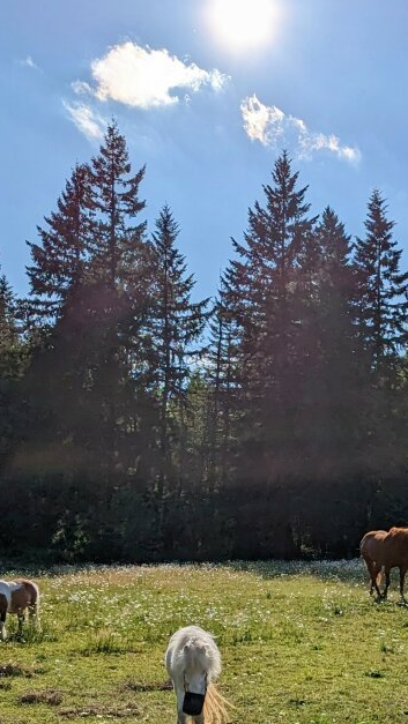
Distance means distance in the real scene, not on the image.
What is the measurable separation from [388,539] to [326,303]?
26822 mm

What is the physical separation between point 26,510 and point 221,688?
110 ft

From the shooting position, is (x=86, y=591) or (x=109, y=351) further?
(x=109, y=351)

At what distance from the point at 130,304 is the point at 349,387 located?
14.9 metres

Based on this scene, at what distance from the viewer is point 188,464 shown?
161 ft

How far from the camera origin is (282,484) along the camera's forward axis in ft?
144

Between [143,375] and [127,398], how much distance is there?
2.15 m

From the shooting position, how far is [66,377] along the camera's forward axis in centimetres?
4625

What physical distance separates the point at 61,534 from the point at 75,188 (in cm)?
2229

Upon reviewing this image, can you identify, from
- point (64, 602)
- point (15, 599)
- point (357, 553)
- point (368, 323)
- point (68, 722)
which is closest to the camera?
point (68, 722)

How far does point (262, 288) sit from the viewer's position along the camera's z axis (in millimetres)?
49244

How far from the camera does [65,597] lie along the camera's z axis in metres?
22.1

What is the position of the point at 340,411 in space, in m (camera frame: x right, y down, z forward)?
(8.43, 3.15, 45.34)

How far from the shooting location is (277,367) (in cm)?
4682

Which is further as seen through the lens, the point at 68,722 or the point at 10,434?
the point at 10,434

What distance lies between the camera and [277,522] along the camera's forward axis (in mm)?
44045

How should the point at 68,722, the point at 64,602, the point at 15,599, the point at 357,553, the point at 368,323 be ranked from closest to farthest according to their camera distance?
1. the point at 68,722
2. the point at 15,599
3. the point at 64,602
4. the point at 357,553
5. the point at 368,323

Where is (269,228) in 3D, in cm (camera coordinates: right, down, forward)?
(442, -870, 5099)

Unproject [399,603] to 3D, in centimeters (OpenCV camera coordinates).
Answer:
(571, 704, 2055)

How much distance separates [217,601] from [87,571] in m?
13.6

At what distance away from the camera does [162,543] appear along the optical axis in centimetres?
4293

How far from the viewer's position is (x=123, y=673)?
506 inches
